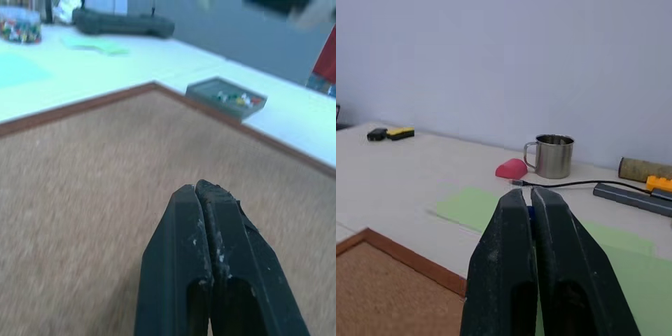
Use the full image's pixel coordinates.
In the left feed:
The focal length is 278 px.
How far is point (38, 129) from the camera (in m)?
0.229
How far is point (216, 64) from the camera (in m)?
0.556
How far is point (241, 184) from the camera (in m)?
0.220
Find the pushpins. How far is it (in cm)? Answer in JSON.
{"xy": [234, 99], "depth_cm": 39.2}
